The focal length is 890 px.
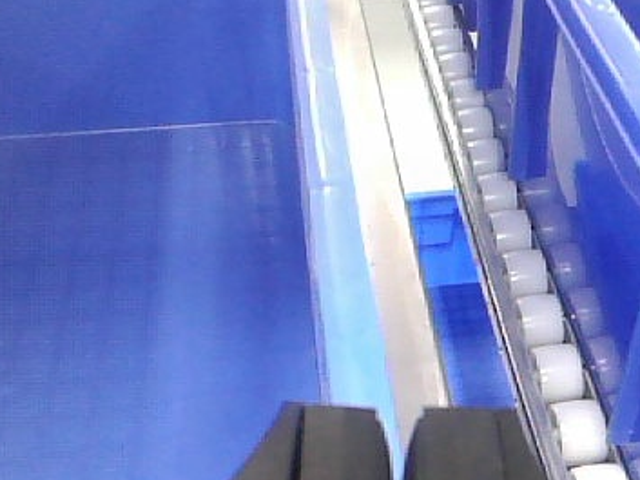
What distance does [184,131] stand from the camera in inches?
21.96

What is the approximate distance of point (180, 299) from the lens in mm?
458

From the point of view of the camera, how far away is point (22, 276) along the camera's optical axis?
0.475 metres

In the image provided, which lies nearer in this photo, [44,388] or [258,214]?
[44,388]

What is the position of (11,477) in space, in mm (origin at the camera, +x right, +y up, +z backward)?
(-131, -101, -387)

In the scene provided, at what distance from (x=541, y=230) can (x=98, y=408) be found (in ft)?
0.834

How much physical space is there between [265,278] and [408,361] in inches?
3.93

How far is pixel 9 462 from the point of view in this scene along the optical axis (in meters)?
0.393

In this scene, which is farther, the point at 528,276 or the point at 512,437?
the point at 528,276

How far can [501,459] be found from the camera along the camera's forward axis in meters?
0.103

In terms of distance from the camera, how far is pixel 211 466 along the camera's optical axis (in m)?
0.385

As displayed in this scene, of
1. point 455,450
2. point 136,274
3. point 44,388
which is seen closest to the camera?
point 455,450

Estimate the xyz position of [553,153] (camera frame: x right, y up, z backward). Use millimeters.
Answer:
(119, 44, -450)

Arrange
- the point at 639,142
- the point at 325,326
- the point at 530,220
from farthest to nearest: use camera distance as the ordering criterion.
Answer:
the point at 530,220 → the point at 639,142 → the point at 325,326

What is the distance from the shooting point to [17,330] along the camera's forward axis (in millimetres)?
449

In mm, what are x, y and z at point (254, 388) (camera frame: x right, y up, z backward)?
(-30, -69, -413)

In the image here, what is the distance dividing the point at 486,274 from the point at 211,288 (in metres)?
0.163

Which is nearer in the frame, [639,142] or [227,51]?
[639,142]

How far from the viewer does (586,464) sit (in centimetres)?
40.0

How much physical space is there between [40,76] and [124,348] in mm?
186

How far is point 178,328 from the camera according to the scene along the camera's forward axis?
443 millimetres

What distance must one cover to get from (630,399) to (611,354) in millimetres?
41

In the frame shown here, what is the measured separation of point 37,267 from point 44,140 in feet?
0.353
